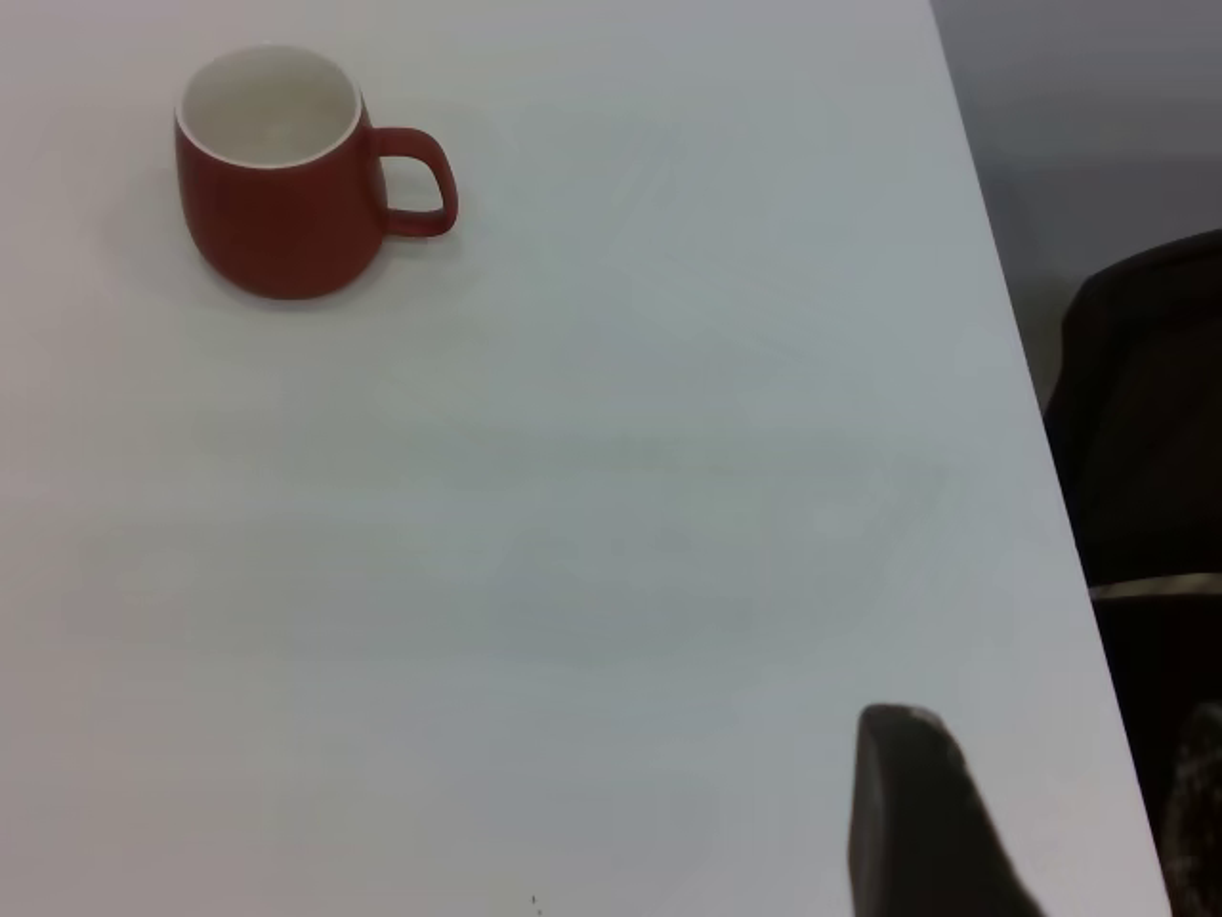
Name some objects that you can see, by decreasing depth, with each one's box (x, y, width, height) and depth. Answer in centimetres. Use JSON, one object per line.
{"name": "black chair", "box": [1044, 231, 178, 355], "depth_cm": 67.6}
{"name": "red mug", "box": [176, 46, 282, 252], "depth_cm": 56.7}

